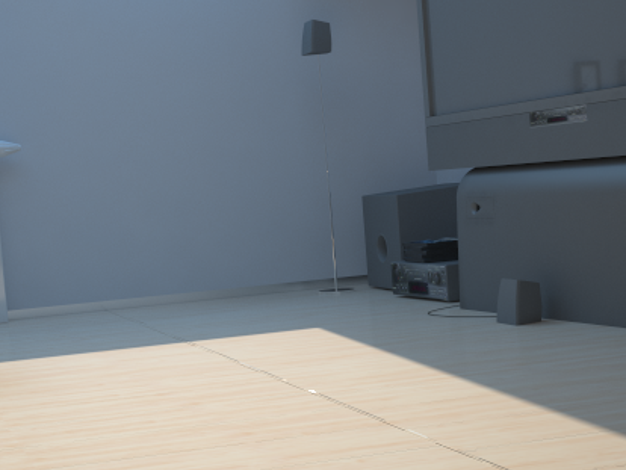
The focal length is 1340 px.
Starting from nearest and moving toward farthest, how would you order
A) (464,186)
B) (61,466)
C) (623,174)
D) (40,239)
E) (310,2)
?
1. (61,466)
2. (623,174)
3. (464,186)
4. (40,239)
5. (310,2)

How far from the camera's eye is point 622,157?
4.02m

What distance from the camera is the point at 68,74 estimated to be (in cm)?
576

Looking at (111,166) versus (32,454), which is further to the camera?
(111,166)

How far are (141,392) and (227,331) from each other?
1.27m

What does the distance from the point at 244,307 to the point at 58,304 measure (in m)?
0.88

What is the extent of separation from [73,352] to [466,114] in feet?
5.22

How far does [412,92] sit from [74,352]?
254 cm

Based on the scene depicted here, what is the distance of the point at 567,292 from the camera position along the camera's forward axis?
4191 mm

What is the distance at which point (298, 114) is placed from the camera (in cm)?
610

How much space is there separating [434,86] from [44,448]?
2657 millimetres

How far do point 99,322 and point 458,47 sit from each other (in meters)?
1.76

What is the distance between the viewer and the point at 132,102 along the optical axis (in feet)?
19.2

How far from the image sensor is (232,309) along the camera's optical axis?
5.44 metres

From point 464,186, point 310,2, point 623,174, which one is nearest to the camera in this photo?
point 623,174

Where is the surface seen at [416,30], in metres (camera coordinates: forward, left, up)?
(6.28, -0.47, 0.94)

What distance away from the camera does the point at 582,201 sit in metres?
4.10

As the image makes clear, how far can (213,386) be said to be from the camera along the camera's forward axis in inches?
132

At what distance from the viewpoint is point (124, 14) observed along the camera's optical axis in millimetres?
5841

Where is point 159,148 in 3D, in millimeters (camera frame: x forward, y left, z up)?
(5898, 679, 381)

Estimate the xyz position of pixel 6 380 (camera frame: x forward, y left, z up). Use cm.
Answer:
(376, 87, -41)

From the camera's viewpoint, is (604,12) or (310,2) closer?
(604,12)

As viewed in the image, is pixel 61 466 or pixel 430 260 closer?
pixel 61 466
